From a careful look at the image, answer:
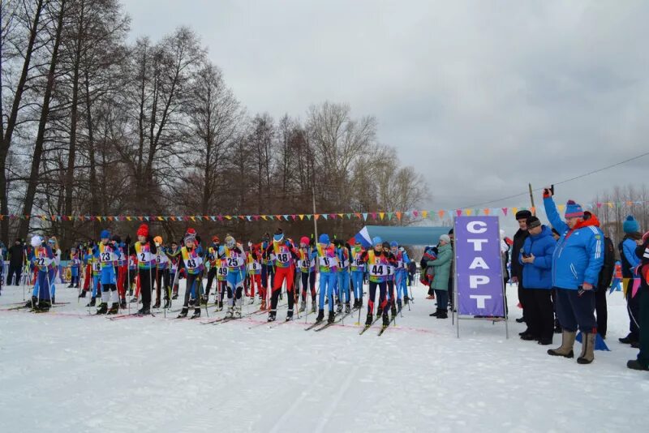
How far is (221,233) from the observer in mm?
28500

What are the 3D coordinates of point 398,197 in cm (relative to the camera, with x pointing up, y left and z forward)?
(214, -834, 4647)

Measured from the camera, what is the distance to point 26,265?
19.1m

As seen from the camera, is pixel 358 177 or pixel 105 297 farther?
pixel 358 177

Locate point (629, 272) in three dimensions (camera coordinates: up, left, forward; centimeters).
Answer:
(-98, -533, 722)

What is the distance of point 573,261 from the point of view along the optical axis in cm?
569

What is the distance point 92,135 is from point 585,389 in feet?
80.4

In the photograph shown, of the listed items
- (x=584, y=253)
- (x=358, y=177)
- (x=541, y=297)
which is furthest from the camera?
(x=358, y=177)

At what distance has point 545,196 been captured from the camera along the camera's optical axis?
6867 millimetres

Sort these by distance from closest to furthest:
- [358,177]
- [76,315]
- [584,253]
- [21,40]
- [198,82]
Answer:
1. [584,253]
2. [76,315]
3. [21,40]
4. [198,82]
5. [358,177]

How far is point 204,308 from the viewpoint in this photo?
12180 millimetres

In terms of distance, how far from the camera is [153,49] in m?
25.7

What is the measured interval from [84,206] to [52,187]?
3.14 meters

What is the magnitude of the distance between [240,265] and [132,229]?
56.2 ft

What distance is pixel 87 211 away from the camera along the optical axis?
23.2m

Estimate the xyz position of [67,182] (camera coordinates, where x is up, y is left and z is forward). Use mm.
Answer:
(1652, 12300, 19812)

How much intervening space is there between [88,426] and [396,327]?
630 cm

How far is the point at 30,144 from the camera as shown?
20312 mm

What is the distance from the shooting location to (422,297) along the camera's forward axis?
1773 cm

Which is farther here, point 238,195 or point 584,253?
point 238,195

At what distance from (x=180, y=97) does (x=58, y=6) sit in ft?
24.6

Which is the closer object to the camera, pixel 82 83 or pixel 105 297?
pixel 105 297

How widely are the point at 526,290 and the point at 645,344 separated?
2.29 meters
